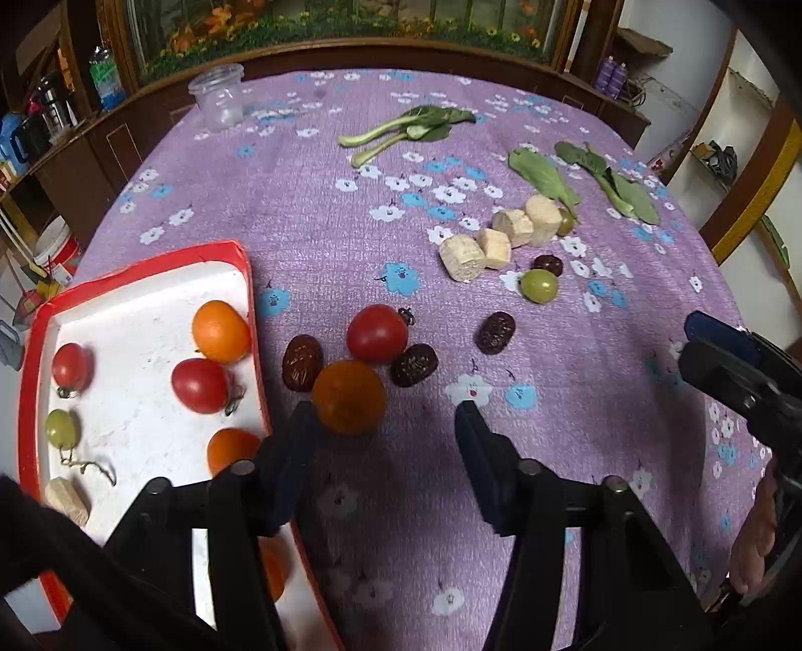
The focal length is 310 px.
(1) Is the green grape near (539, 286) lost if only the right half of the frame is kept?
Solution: no
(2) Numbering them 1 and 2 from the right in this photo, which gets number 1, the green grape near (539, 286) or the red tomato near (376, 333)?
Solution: the green grape
